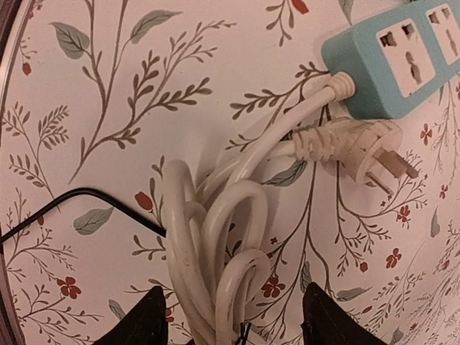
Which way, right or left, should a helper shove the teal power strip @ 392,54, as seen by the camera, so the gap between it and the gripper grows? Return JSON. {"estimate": "right"}
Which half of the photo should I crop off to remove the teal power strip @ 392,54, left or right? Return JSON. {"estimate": "right"}
